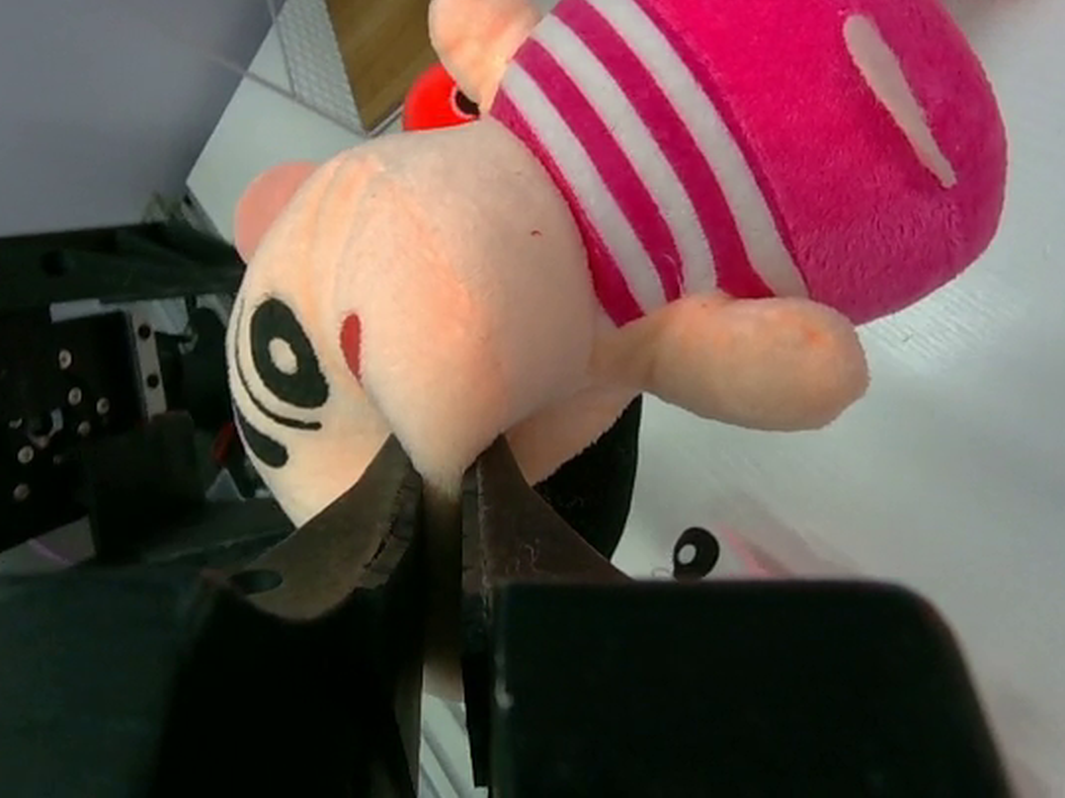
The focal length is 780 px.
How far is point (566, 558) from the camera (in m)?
0.080
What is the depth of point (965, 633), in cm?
33.5
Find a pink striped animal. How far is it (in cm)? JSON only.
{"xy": [737, 155], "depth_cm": 11.9}
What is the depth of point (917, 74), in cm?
11.9
